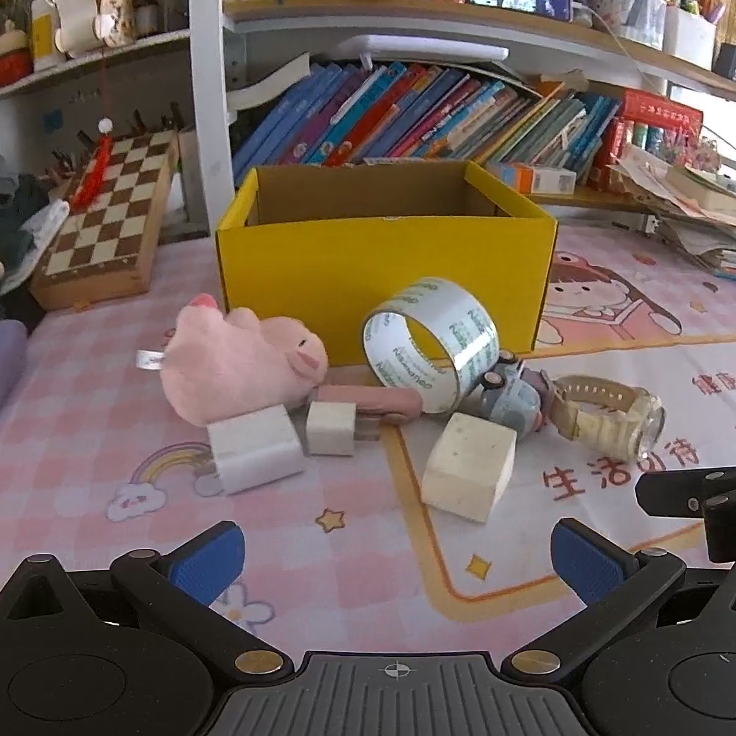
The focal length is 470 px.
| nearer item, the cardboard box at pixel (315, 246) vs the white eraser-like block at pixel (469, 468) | the white eraser-like block |
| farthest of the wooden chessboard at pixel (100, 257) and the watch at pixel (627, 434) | the wooden chessboard |
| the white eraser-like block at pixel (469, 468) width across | 46 millimetres |
